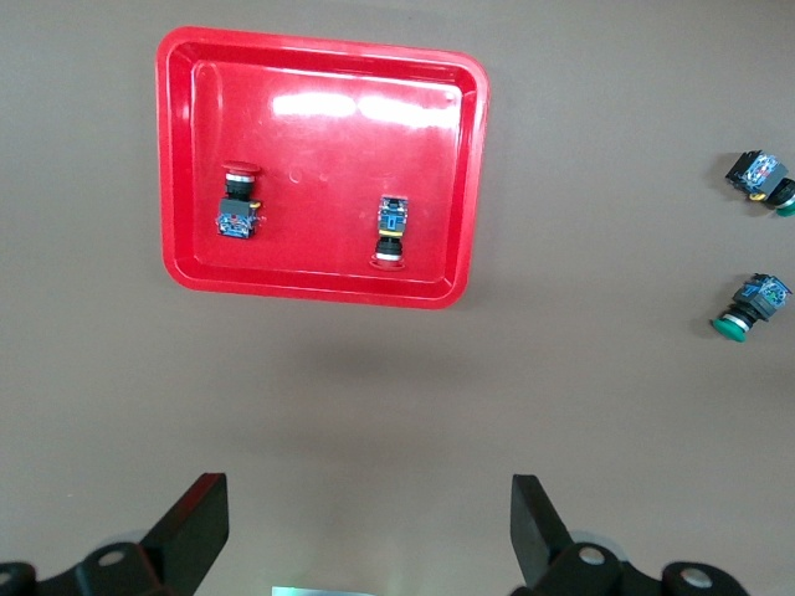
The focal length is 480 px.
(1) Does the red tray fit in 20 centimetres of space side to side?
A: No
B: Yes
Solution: A
